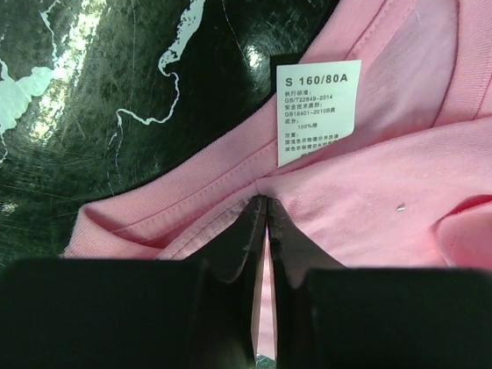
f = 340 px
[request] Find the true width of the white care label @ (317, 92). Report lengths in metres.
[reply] It measures about 0.031 metres.
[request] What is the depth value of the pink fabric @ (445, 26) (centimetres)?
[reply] Approximately 12.7 centimetres.
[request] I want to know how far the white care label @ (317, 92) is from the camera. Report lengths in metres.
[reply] The white care label @ (317, 92) sits about 0.126 metres away.
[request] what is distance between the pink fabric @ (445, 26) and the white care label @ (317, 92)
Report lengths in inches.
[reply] My estimate is 2.2 inches.
